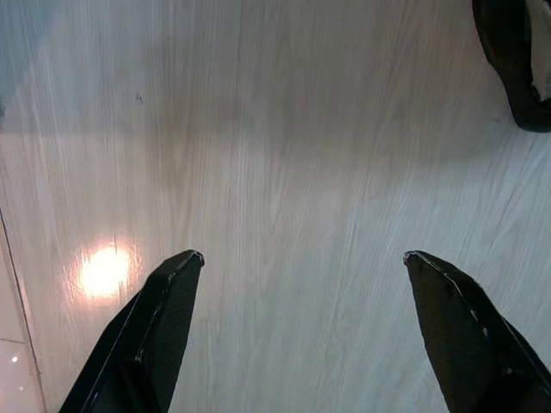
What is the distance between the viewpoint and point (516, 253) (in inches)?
14.86

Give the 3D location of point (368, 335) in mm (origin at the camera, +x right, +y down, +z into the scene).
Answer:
(116, 169, 454)

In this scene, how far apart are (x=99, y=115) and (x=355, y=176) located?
10.74 inches

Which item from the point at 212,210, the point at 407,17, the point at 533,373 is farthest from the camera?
the point at 212,210

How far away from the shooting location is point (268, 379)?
50.5 cm

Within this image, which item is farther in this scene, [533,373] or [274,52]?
[274,52]

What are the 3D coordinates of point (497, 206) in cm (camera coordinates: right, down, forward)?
(22.6, 0.2, 36.2)

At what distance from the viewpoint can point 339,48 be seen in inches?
12.64

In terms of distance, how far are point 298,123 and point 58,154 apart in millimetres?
264

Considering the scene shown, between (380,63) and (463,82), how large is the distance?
0.078 m

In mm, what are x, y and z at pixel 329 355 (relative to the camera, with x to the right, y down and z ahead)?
(69, 205, 476)

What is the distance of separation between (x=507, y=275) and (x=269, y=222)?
270 mm

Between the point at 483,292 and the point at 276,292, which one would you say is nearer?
the point at 483,292

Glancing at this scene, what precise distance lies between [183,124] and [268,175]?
0.332 ft

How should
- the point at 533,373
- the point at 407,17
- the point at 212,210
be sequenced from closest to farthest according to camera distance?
the point at 533,373 → the point at 407,17 → the point at 212,210

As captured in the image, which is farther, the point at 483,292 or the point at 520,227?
the point at 520,227

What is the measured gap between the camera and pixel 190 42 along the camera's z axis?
12.94 inches

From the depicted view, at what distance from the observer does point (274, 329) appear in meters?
0.464

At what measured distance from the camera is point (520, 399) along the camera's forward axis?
0.066 m

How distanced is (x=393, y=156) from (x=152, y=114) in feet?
0.811

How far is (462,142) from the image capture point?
34.2 cm

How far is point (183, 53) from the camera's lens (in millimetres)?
333

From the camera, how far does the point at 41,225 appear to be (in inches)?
16.64
